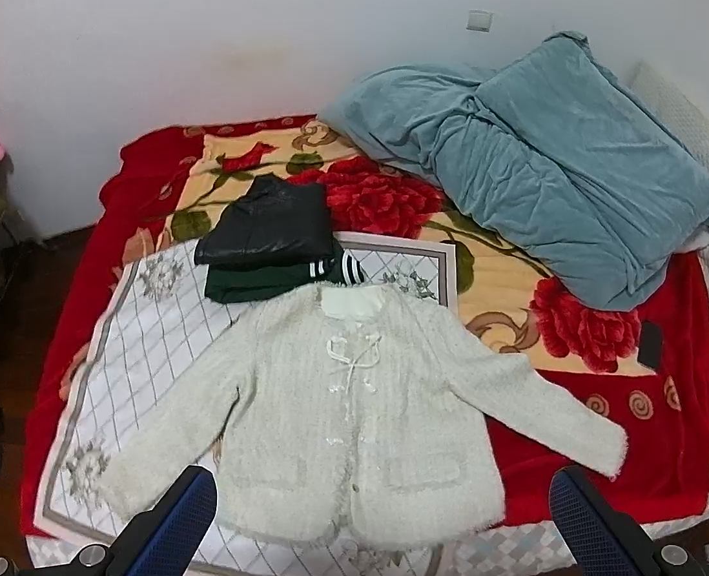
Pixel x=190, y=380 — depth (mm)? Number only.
659
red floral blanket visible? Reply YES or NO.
YES
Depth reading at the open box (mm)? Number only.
No open box visible
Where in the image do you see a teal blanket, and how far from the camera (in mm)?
x=542, y=155, 804 mm
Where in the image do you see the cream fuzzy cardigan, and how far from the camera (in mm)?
x=361, y=414, 609 mm
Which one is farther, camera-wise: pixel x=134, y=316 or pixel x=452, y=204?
pixel x=452, y=204
